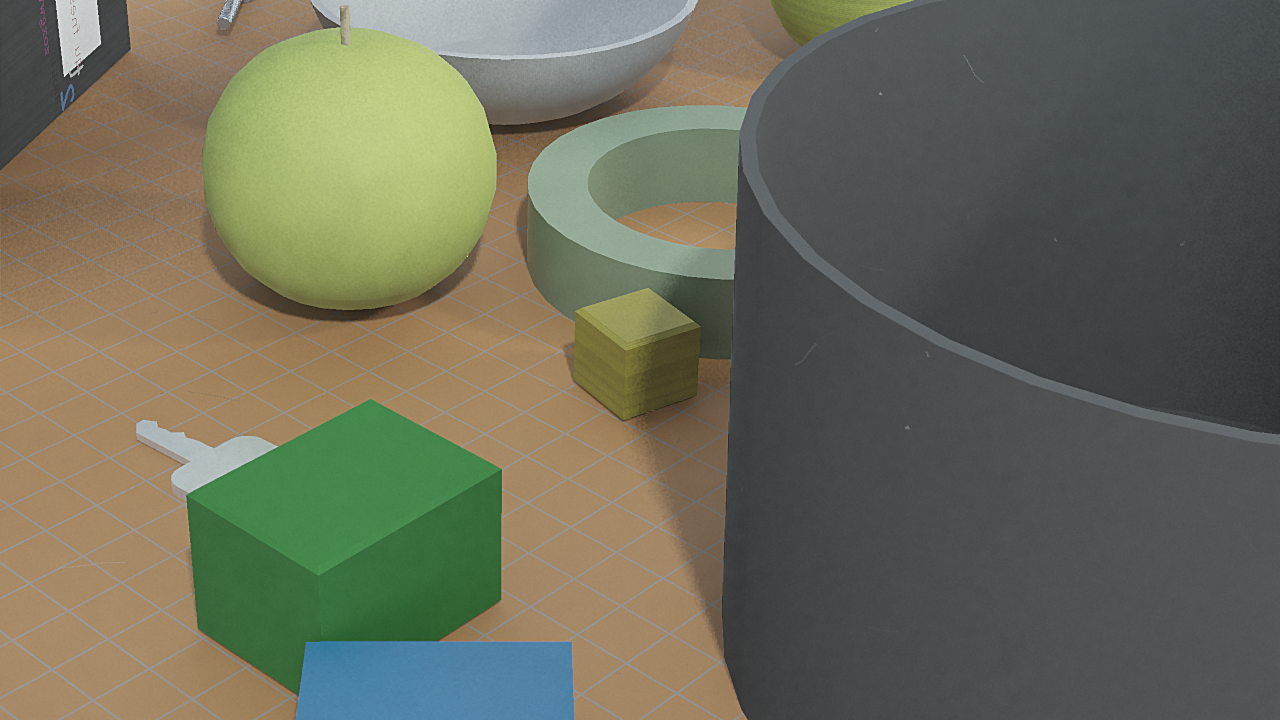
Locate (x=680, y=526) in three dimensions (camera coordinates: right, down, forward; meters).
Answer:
(0.009, 0.039, 0.498)

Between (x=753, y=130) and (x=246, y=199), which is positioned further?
(x=246, y=199)

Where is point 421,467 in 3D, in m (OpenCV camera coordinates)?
(-0.046, 0.023, 0.449)

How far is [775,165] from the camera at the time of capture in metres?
0.44

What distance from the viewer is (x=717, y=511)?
504mm

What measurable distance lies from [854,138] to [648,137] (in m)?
0.16

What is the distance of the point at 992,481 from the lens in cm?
34.9

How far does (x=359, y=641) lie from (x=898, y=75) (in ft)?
0.56

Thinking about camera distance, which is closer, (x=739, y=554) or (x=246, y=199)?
(x=739, y=554)

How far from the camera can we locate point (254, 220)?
54.3 cm

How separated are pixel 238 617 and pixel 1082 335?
0.729 feet

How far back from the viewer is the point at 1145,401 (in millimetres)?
543

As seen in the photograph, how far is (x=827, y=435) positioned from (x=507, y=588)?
122mm

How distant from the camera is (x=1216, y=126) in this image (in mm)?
505

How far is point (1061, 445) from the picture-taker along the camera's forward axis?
1.109ft

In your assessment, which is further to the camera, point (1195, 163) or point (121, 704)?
point (1195, 163)

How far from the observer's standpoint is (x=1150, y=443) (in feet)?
1.08
